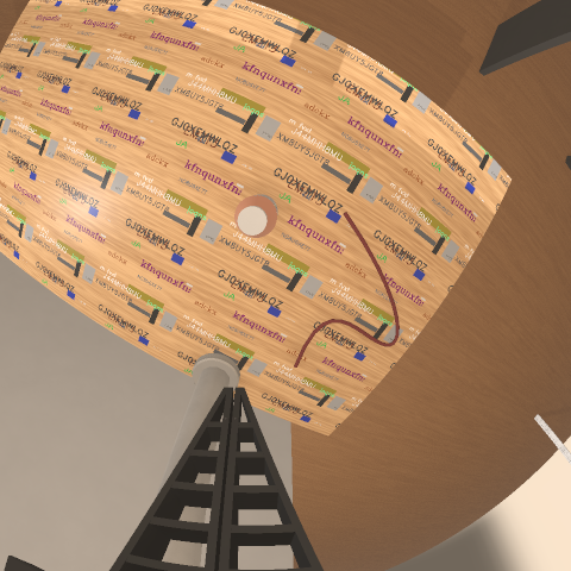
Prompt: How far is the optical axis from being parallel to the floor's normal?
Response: about 19 degrees

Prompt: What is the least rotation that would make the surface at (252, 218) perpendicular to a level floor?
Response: about 90 degrees

